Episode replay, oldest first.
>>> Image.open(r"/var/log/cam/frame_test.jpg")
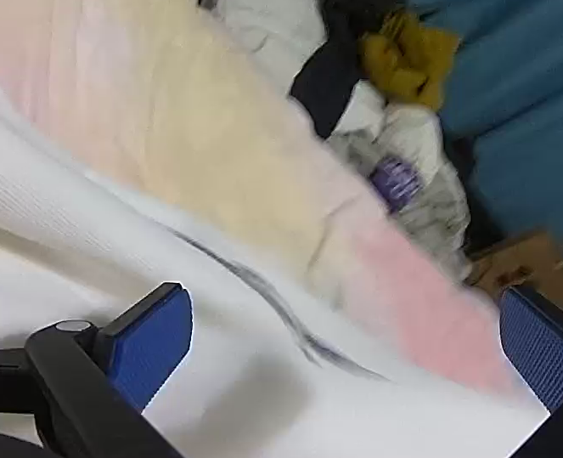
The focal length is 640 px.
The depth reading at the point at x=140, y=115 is 0.41 meters.
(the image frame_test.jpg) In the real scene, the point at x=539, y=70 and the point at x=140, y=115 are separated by 1.58 meters, point to point.
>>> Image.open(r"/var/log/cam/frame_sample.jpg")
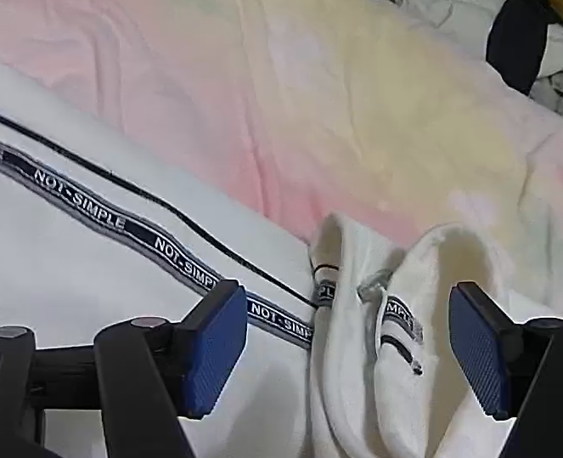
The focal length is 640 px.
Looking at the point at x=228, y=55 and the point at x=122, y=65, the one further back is the point at x=228, y=55.
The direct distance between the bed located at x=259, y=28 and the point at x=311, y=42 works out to 0.05 meters.
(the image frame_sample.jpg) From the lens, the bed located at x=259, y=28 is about 0.48 meters away.
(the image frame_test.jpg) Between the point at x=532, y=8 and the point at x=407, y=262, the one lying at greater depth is the point at x=532, y=8.
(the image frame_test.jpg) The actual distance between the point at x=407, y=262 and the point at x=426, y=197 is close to 0.65 meters.
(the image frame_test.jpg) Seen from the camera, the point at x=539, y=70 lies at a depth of 1.69 meters.
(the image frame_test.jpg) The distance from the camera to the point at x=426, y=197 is 1.31 meters.
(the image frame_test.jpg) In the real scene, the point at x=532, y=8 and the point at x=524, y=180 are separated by 0.57 meters, point to point.
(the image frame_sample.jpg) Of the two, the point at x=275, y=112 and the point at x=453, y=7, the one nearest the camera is the point at x=275, y=112.
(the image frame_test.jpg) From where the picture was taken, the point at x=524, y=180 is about 1.91 meters away.
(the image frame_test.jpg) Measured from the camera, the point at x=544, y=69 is 1.70 meters away.
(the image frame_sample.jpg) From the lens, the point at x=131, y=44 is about 0.40 meters away.
